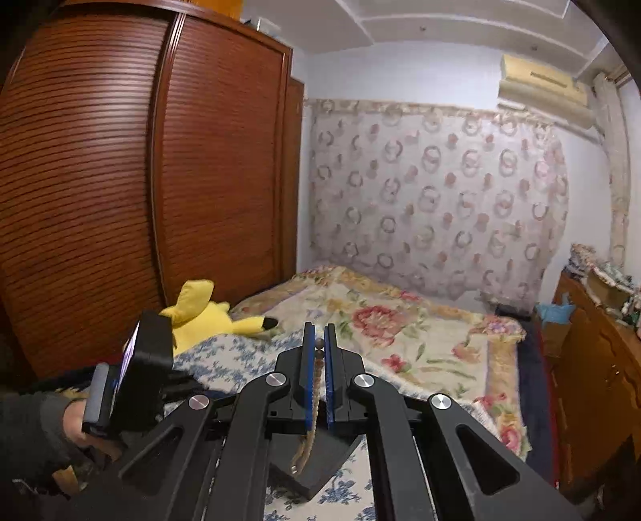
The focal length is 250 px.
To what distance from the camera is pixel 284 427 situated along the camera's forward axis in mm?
63

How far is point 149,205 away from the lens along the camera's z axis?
742mm

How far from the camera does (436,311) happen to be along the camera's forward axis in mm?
1208

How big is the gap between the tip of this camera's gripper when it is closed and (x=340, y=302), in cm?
115.9

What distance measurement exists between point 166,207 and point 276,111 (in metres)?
0.788

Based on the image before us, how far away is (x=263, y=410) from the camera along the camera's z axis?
61mm

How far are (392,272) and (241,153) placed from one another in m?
1.588

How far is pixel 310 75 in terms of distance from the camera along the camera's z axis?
1.919 metres

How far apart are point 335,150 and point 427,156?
0.823 m

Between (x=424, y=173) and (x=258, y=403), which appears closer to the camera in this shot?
(x=258, y=403)

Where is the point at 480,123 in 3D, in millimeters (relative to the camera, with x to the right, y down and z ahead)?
(1249, -1139, 1350)

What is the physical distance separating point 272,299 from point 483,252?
5.331 ft

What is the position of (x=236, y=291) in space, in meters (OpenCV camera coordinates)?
(-0.425, 0.108, 1.216)

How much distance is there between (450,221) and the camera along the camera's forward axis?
173.9 cm

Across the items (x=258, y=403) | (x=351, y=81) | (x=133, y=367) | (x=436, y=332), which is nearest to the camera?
(x=258, y=403)

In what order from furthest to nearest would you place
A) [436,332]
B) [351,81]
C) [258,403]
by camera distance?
[351,81] > [436,332] > [258,403]

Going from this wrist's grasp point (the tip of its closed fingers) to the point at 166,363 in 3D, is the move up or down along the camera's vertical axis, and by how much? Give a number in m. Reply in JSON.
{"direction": "down", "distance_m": 0.025}

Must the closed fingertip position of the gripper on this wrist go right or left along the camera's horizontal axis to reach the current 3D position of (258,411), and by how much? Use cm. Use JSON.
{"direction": "left", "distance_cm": 1.8}

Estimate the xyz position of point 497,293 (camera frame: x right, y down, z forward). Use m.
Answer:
(1.469, 0.194, 1.644)

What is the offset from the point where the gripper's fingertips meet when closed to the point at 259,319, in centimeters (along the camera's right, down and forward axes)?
(-20.3, 13.1, 68.4)

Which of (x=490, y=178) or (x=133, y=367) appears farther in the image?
(x=490, y=178)

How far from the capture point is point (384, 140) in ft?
5.928

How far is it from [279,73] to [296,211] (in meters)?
1.346

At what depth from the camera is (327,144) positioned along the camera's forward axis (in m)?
2.062

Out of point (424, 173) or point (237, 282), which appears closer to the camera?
point (237, 282)

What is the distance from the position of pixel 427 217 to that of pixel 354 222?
0.655m

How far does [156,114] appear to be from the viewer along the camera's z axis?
60.5 centimetres
